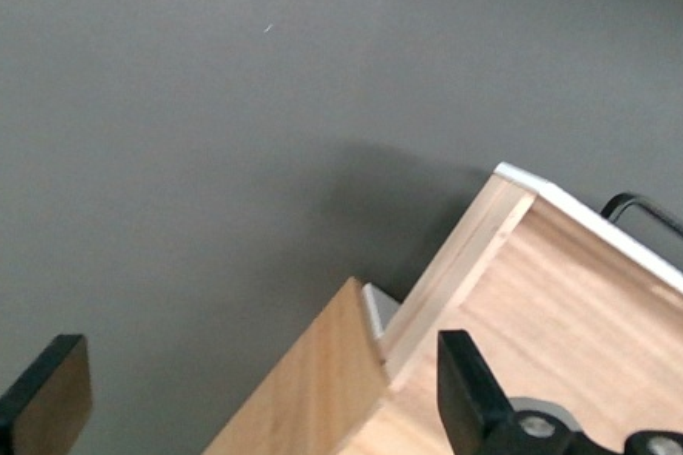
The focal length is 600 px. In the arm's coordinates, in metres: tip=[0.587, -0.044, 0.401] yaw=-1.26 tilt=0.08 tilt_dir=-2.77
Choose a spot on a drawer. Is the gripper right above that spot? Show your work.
Drawer: pixel (608, 324)
Spot straight below the gripper: (291, 137)
Offset right in the image ≈ 0.259 m
Offset up in the image ≈ -0.142 m
Image right, in the arm's axes = (cos(yaw), sin(yaw)) = (cos(-1.26), sin(-1.26)) = (0.306, -0.952)
Image up, in the arm's axes = (-sin(yaw), cos(yaw)) = (0.952, 0.306)
Move = offset right * image right + offset up * image up = 0.259 * (0.306, -0.952) + (-0.142) * (0.952, 0.306) = (-0.056, -0.290) m
Goal = tip + move = (0.587, -0.044) + (-0.056, -0.290) = (0.531, -0.334) m
Distance to move = sqrt((-0.056)^2 + (-0.290)^2) = 0.295 m
Lined up (within 0.02 m)? 0.295 >= 0.02, so no
